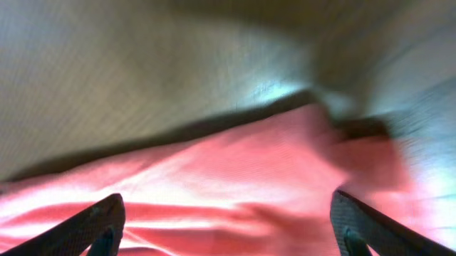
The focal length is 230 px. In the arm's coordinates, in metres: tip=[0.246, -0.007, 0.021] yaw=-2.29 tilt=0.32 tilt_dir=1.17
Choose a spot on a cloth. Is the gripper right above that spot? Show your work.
Cloth: pixel (226, 192)
Going straight down, the gripper lands at: (244, 164)
Error right in the picture ~ -0.009 m
Error up in the picture ~ -0.024 m
Picture right, in the arm's axes = (cos(yaw), sin(yaw)) = (cos(-2.29), sin(-2.29)) = (-0.659, -0.752)
Picture up, in the arm's axes = (-sin(yaw), cos(yaw)) = (0.752, -0.659)
Move = error right * picture right + error up * picture up = -0.009 * (-0.659, -0.752) + (-0.024) * (0.752, -0.659) = (-0.012, 0.023) m
New position = tip + move = (0.246, -0.007) + (-0.012, 0.023) = (0.234, 0.016) m
Length of the move = sqrt((-0.012)**2 + 0.023**2) = 0.026 m
Lined up (within 0.02 m)? 0.026 >= 0.02, so no
